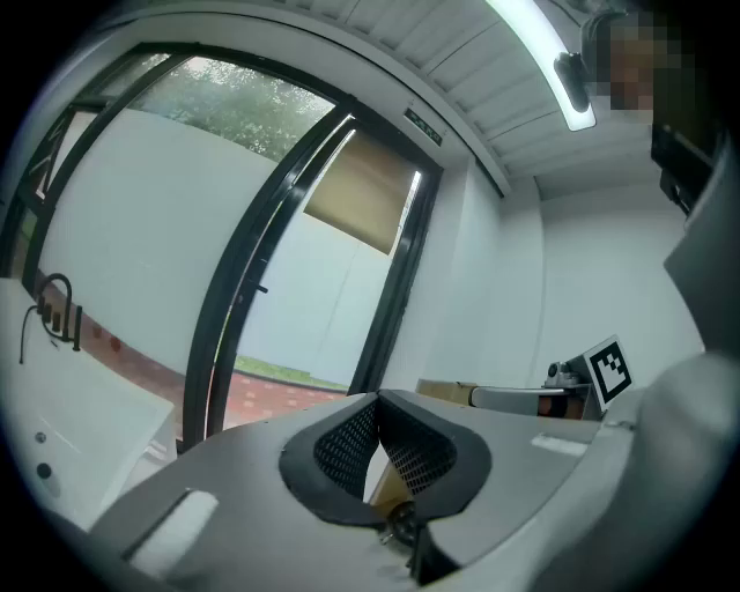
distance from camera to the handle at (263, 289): 74 cm
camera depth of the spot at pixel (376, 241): 101 cm
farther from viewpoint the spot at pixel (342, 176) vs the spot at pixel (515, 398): the spot at pixel (342, 176)
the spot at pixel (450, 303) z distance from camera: 86 cm
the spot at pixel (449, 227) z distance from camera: 98 cm
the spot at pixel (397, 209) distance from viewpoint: 108 cm
